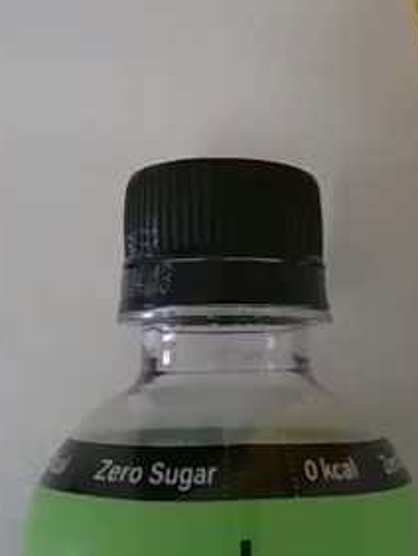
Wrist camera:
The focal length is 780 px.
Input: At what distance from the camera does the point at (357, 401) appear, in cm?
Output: Approx. 14.4 centimetres.
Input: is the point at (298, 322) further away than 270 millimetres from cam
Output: No.
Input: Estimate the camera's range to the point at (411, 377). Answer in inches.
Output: Approx. 5.6 inches.
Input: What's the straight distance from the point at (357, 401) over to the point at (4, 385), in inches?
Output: Approx. 3.0 inches.
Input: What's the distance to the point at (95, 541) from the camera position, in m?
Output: Approx. 0.094 metres.
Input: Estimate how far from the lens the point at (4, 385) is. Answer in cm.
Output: Approx. 17.1 centimetres.
